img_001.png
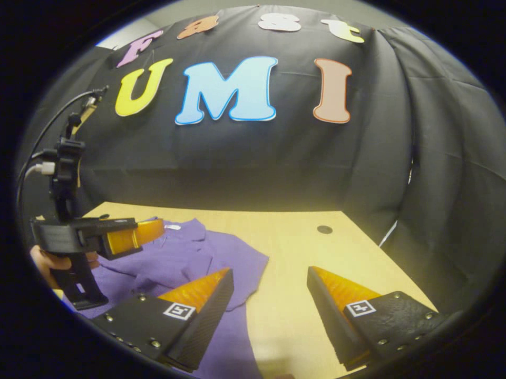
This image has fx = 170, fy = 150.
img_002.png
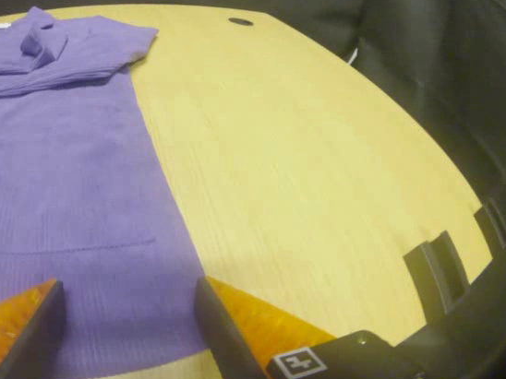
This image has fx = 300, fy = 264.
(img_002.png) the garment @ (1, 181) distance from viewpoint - 5.5 inches.
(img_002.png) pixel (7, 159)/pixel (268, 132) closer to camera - Pixel (7, 159).
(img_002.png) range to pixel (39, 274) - 4.7 inches.
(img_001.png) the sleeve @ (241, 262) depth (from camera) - 12.6 inches.
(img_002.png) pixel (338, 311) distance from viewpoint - 6.9 inches.
